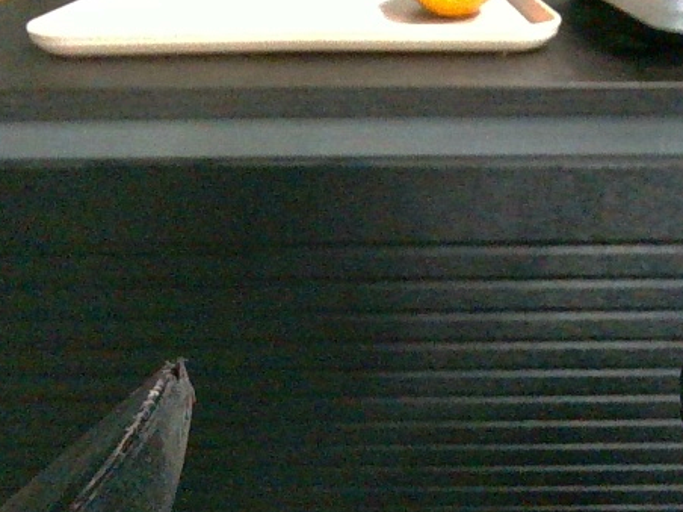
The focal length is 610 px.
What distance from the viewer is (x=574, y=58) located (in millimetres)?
311

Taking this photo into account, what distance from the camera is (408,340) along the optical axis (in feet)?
1.143

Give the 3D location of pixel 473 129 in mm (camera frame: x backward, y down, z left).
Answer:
(-286, -61, -63)

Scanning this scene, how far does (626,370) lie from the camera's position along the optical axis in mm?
351

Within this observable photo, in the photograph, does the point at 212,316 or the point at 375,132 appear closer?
the point at 375,132

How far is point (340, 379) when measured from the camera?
36.3cm

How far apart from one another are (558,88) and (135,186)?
212 mm

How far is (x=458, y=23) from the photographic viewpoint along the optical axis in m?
0.380

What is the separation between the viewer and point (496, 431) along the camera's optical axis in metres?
0.382

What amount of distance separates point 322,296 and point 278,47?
13.8 cm

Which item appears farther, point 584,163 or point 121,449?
point 584,163

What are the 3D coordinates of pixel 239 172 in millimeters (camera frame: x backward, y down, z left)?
(-300, -41, 50)

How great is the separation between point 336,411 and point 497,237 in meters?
0.149

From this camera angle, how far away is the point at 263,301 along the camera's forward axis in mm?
335

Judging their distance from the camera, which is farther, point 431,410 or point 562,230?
point 431,410

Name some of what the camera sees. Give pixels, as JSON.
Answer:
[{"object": "beige tray", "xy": [185, 17]}]

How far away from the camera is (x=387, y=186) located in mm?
300

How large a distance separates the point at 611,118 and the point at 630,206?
0.048 m
